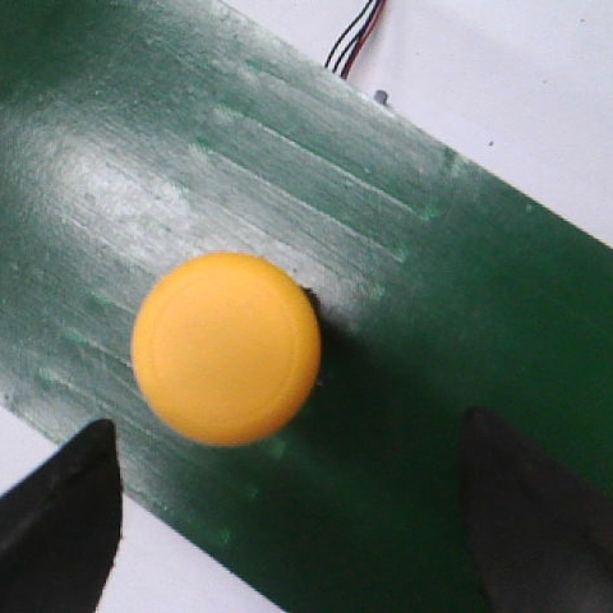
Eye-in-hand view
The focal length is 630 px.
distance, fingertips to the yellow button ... 2.7 cm
